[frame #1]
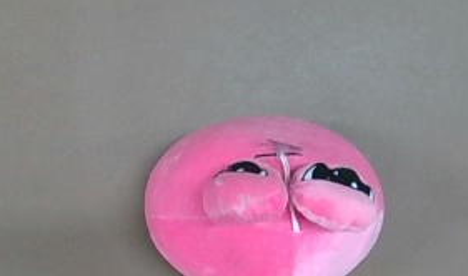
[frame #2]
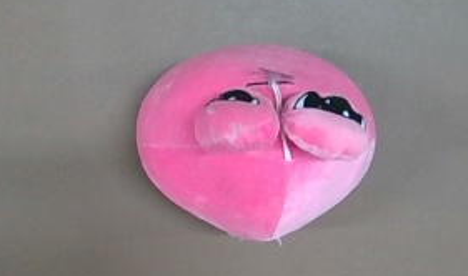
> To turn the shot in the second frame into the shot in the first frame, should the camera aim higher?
yes
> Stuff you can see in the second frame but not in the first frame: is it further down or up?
down
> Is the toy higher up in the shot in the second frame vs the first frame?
yes
